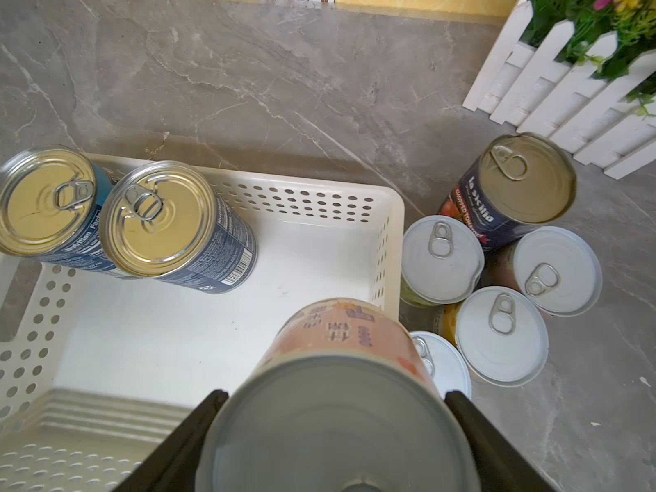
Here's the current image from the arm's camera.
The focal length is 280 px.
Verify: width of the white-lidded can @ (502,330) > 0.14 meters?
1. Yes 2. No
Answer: 2.
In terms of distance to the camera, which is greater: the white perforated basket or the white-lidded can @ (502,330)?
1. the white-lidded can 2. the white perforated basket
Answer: 2.
